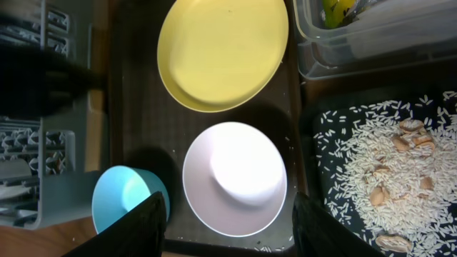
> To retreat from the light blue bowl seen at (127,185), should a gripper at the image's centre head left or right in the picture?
right
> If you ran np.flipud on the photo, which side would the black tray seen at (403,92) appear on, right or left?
right
